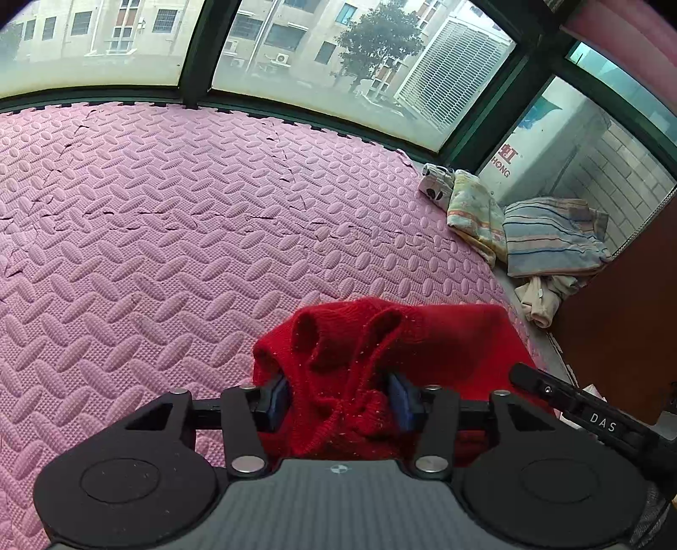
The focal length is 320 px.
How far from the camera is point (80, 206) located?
0.213 m

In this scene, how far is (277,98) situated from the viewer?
0.496 m

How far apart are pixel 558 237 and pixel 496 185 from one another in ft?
1.697

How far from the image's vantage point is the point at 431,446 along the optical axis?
66 mm

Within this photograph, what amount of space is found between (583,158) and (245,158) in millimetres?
1090

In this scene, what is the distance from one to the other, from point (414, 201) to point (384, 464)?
0.480 m

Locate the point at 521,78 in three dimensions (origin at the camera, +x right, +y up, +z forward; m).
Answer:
(0.418, 0.507, 0.500)

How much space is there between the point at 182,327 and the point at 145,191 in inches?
6.43

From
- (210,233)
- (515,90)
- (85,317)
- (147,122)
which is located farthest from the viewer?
(515,90)

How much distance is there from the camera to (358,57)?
1.522 feet

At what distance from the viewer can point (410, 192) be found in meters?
0.506

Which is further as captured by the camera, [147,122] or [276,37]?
[276,37]

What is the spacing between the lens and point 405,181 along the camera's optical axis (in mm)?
526

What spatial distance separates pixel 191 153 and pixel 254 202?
0.381 feet

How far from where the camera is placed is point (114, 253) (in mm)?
208

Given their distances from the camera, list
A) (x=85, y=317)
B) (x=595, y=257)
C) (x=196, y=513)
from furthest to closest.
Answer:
(x=595, y=257)
(x=85, y=317)
(x=196, y=513)

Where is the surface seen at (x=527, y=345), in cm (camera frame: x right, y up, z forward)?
(26.2, -6.6, 38.2)

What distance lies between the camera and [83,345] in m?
0.157

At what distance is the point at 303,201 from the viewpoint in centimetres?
35.7

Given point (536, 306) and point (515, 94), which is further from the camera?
point (515, 94)

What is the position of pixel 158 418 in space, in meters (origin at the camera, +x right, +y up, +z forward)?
(-0.055, -0.036, 0.078)

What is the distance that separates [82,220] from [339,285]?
0.839 feet
